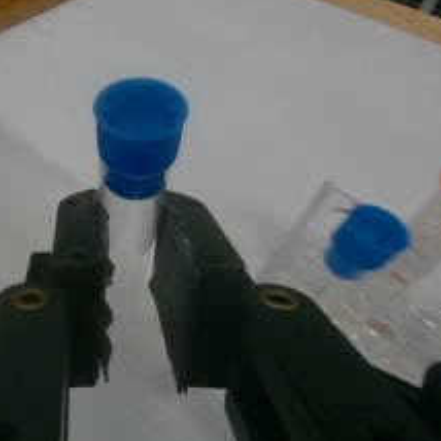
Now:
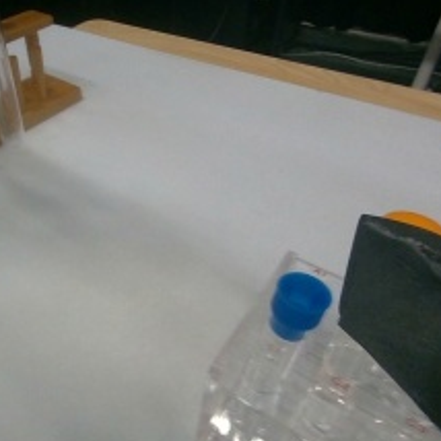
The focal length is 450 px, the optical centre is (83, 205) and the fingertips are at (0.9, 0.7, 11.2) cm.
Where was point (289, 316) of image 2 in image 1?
[354, 252]
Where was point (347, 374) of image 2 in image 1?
[383, 315]
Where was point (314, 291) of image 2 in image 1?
[385, 226]
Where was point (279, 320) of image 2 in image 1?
[340, 255]
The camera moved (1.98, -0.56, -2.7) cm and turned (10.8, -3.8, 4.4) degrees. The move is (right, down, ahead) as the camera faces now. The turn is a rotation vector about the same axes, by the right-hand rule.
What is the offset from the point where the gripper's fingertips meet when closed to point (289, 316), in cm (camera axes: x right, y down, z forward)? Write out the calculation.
Match in image 1: (354, 252)
Lens distortion: small
Without the rotation = (354, 252) rotated by (-10.8, 3.8, -4.4) degrees = (414, 320)
Parallax in x = 414 - 289 = 125 px
Pixels from centre = 414 - 83 = 331 px
Depth = (focal length * move right - pixels from centre * move ahead) / parallax = (450 * 1.98 - 331 * (-2.7)) / 125 = (891 - (-893.7)) / 125 = 1784.7 / 125 = 14.3 cm
Right of the camera = (x - centre x) * depth / focal length = (289 - 83) * 14.3 / 450 = 6.5 cm
Down from the camera = (y - centre y) * depth / focal length = (316 - 205) * 14.3 / 450 = 3.5 cm
Offset = (right, down, depth) - fingertips = (6.5, 3.5, 14.3) - (0.9, 0.7, 11.2) = (5.6, 2.8, 3.1) cm
Between the fingers? no
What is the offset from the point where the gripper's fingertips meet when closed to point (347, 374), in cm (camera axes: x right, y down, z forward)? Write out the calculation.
Match in image 1: (383, 315)
Lens distortion: small
Without the rotation = (383, 315) rotated by (-10.8, 3.8, -4.4) degrees = (462, 391)
Parallax in x = 462 - 347 = 115 px
Pixels from centre = 462 - 83 = 379 px
Depth = (focal length * move right - pixels from centre * move ahead) / parallax = (450 * 1.98 - 379 * (-2.7)) / 115 = (891 - (-1023.3)) / 115 = 1914.3 / 115 = 16.6 cm
Right of the camera = (x - centre x) * depth / focal length = (347 - 83) * 16.6 / 450 = 9.7 cm
Down from the camera = (y - centre y) * depth / focal length = (374 - 205) * 16.6 / 450 = 6.2 cm
Offset = (right, down, depth) - fingertips = (9.7, 6.2, 16.6) - (0.9, 0.7, 11.2) = (8.8, 5.5, 5.4) cm
Between the fingers? no
